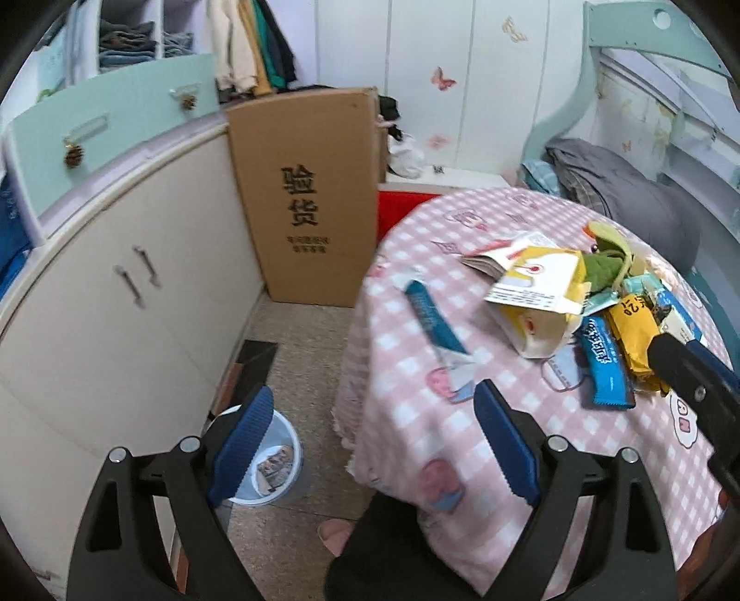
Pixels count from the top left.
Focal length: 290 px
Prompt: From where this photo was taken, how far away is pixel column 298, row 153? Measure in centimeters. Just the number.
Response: 72.5

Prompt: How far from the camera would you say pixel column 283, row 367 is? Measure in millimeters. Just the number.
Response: 975

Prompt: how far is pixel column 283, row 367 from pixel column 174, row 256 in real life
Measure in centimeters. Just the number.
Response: 55.0

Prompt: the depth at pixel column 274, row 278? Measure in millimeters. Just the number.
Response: 1100

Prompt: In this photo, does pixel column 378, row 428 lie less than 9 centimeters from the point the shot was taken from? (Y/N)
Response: N

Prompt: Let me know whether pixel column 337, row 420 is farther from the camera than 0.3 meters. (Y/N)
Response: Y

